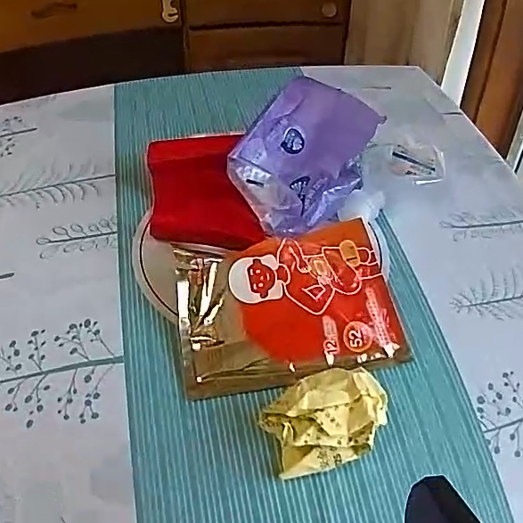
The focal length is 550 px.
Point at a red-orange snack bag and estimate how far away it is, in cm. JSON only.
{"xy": [266, 314], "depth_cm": 39.6}
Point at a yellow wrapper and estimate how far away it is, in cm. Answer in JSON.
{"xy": [326, 419], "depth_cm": 32.5}
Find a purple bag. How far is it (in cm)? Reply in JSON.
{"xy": [297, 161], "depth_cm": 46.1}
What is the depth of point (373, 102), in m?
0.605
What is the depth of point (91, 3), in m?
0.940
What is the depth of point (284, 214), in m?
0.434
